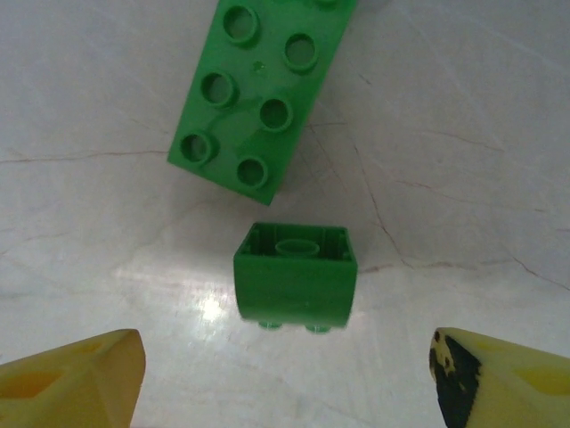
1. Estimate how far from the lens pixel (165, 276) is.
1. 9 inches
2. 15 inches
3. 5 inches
3
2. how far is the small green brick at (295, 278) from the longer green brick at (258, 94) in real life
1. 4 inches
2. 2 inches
2
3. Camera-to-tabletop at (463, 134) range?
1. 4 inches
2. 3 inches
1
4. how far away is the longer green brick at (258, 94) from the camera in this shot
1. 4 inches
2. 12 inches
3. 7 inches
1
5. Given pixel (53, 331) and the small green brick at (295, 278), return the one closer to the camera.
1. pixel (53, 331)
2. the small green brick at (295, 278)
2
